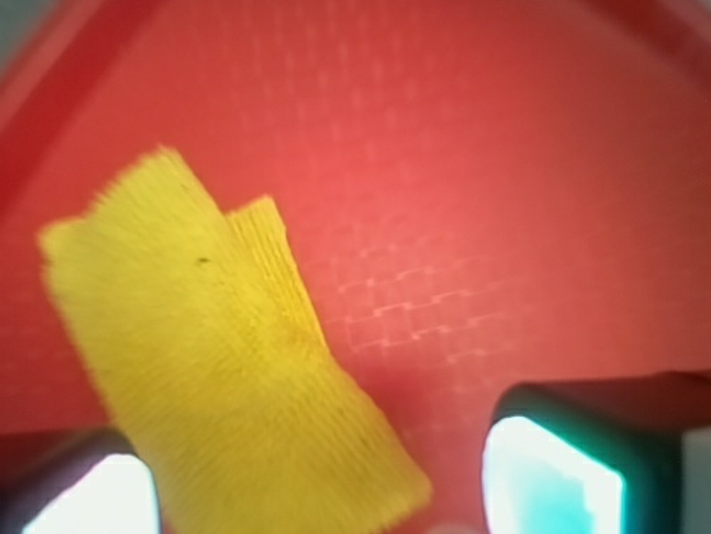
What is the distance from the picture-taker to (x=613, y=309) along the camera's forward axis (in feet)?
0.43

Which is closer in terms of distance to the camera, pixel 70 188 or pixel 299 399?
pixel 299 399

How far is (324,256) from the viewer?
0.12 metres

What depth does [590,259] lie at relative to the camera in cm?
13.3

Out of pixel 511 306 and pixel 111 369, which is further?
pixel 511 306

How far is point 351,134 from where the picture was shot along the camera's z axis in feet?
0.43

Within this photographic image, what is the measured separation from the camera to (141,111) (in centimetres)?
12.6

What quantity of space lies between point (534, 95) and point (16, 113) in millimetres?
146

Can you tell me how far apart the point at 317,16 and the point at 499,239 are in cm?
8.4

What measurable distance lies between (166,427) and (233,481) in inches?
0.77

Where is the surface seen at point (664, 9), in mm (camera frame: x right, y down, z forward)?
(98, -82, 144)

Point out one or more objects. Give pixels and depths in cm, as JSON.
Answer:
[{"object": "yellow cloth", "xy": [221, 369], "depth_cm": 9.8}]

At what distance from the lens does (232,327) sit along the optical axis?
9.9cm

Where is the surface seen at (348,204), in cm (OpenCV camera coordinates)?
(-0.2, -1.7, 12.8)

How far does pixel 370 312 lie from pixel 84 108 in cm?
9.9

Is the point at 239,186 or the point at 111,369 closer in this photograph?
the point at 111,369

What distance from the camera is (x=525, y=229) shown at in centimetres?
13.2

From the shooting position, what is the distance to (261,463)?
97 millimetres
